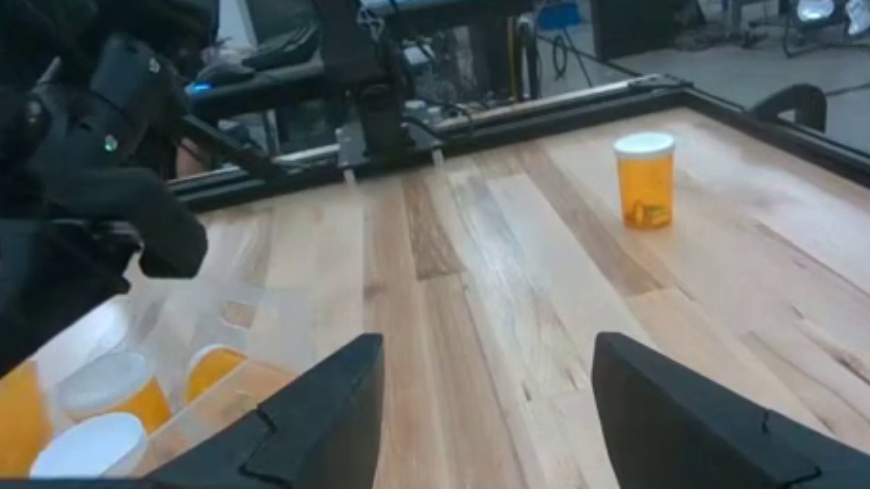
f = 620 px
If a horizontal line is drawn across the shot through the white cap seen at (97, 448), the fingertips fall above it.
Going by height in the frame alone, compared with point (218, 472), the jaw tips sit higher.
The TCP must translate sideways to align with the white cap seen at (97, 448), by 0.151 m left.
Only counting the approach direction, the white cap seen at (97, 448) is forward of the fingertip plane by 0.112 m.
